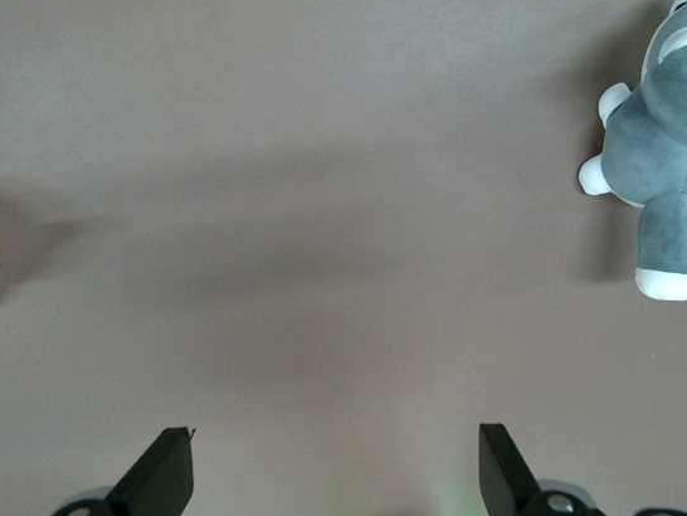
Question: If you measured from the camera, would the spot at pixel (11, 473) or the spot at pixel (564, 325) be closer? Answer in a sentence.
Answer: The spot at pixel (564, 325) is the nearer one.

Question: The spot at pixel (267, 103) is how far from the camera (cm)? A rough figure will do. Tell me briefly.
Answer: 50 centimetres.

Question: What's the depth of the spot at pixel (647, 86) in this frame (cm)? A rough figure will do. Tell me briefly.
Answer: Around 38 centimetres.

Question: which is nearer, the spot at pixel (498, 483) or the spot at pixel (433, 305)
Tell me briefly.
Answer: The spot at pixel (498, 483), by the look of it.

